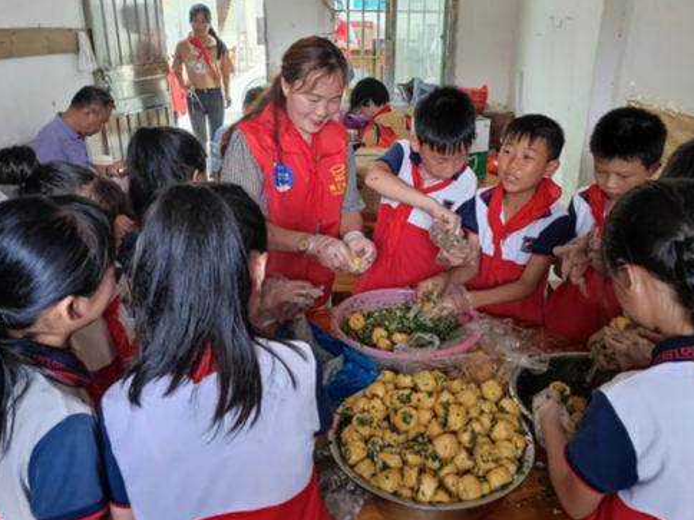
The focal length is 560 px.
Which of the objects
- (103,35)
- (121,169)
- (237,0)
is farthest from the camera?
(237,0)

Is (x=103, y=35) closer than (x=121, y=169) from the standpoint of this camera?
No

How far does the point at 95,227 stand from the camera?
3.36ft

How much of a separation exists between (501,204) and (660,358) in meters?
1.14

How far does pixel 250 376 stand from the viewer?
92cm

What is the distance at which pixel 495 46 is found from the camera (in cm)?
635

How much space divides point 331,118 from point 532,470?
1.23 m

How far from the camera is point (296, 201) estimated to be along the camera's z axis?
192 cm

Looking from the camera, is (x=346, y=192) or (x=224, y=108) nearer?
(x=346, y=192)

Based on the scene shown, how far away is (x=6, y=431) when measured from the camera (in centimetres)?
92

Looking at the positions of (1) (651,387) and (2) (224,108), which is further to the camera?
(2) (224,108)

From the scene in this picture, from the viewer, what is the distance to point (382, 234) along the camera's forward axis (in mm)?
2262

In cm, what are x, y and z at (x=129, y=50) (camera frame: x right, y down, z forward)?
(-225, -218, 585)

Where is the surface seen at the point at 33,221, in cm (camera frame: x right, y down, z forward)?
(-52, -6, 95)

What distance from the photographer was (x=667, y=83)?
325 centimetres

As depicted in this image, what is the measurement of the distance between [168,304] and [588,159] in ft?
13.1

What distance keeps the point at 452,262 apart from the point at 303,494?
43.3 inches

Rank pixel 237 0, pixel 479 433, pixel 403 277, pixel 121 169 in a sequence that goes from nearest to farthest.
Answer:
pixel 479 433 → pixel 403 277 → pixel 121 169 → pixel 237 0

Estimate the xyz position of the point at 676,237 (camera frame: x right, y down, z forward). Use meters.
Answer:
(0.53, -0.04, 0.90)

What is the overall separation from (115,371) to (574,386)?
1236 millimetres

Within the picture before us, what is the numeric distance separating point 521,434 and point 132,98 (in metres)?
5.74

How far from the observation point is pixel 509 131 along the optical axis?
6.57 ft

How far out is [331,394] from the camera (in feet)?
4.90
